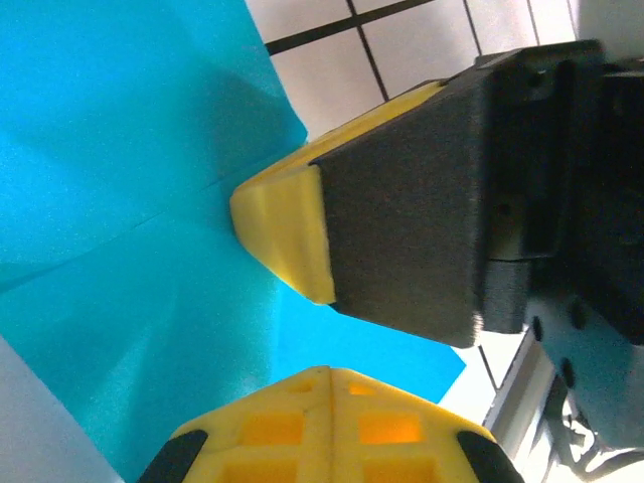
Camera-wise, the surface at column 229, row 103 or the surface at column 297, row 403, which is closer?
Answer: The surface at column 297, row 403.
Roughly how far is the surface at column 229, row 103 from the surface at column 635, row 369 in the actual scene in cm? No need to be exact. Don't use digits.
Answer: Eleven centimetres.
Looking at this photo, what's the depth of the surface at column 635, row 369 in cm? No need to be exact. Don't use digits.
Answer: Six centimetres.
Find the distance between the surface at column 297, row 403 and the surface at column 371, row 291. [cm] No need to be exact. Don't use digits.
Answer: Three centimetres.
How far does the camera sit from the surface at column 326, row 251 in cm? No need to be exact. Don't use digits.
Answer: Nine centimetres.
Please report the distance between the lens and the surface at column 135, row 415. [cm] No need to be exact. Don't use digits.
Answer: Ten centimetres.
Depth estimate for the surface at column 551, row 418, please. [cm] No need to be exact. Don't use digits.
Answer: Twenty-six centimetres.
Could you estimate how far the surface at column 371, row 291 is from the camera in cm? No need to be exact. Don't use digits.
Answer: Nine centimetres.
